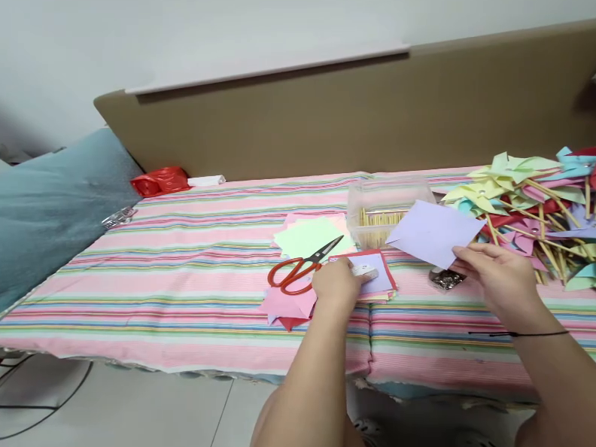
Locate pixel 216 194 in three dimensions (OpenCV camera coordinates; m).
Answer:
(-0.270, -0.126, 0.858)

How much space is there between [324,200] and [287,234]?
18.3 centimetres

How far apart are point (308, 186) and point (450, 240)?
0.527 metres

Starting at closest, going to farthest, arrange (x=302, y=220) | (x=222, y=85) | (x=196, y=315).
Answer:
1. (x=196, y=315)
2. (x=302, y=220)
3. (x=222, y=85)

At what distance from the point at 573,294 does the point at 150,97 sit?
3.784 ft

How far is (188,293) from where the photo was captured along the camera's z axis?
0.494 meters

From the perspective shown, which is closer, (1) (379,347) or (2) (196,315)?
(1) (379,347)

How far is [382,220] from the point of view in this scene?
56.0 cm

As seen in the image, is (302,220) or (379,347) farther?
(302,220)

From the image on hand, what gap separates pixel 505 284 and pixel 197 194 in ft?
2.945

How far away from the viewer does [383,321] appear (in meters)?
0.370

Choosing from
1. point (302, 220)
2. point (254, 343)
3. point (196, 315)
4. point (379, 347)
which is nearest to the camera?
point (379, 347)

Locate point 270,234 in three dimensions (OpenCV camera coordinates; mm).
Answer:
(-65, 37, 592)

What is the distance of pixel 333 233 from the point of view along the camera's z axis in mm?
546

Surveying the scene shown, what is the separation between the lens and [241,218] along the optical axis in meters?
0.683

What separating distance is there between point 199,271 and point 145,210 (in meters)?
0.455

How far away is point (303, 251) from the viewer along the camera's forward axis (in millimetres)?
519

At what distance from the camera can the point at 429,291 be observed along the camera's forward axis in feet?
1.257

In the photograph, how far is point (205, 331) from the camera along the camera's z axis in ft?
1.368

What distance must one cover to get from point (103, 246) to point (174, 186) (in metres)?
0.335

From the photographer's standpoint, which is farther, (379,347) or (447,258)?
(379,347)

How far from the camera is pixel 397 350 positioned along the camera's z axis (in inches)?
12.57

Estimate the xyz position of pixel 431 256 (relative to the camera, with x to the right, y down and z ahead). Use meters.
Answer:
(0.178, 0.059, 0.301)
